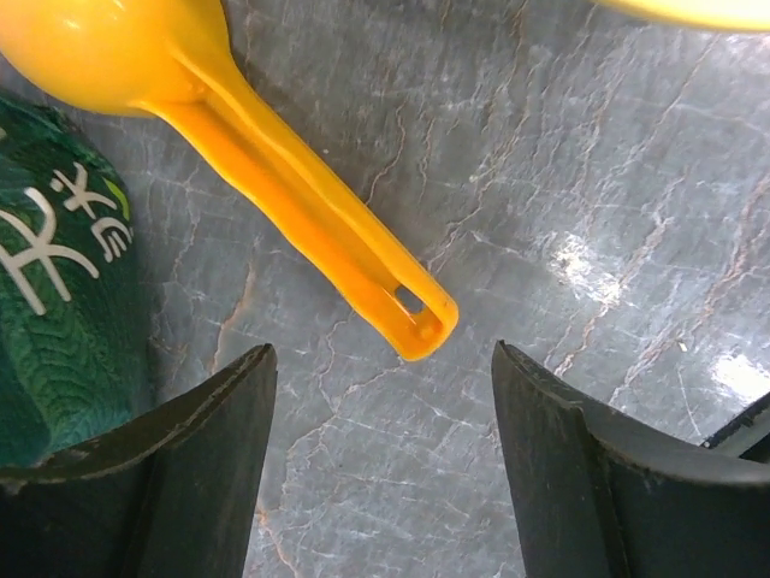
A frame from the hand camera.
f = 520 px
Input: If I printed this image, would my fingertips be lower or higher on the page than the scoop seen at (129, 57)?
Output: lower
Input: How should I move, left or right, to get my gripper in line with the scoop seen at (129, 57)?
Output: left
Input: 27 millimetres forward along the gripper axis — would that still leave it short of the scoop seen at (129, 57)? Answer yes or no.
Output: yes
